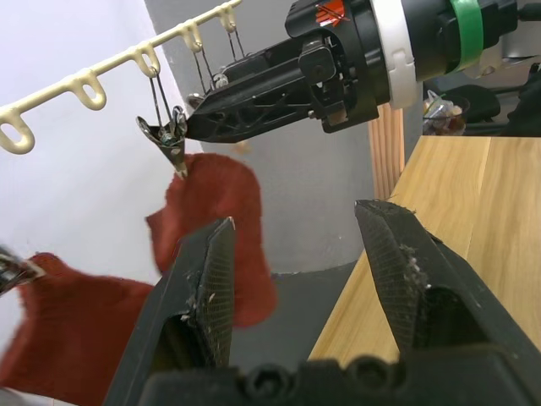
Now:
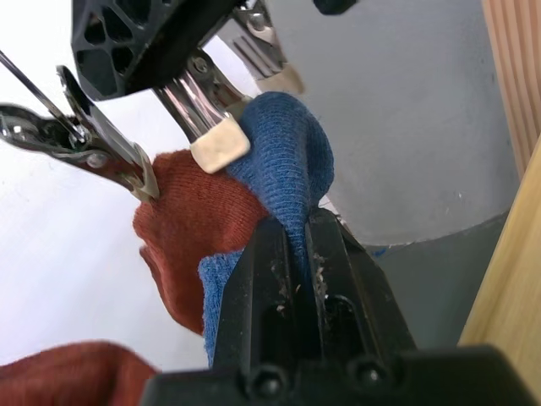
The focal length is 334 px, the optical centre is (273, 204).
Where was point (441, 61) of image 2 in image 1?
hidden
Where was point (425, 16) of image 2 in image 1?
hidden
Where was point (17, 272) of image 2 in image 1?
out of view
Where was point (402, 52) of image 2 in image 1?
hidden
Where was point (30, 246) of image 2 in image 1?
out of view
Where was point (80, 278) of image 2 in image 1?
out of view
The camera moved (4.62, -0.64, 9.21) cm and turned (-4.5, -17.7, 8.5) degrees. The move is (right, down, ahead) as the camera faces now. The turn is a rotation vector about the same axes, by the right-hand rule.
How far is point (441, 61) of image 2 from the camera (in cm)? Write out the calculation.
Same point in image 1: hidden, so can't triangulate
Depth by eye ≈ 65.3 cm
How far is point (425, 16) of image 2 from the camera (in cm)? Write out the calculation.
Same point in image 1: hidden, so can't triangulate
Depth by eye ≈ 61.4 cm
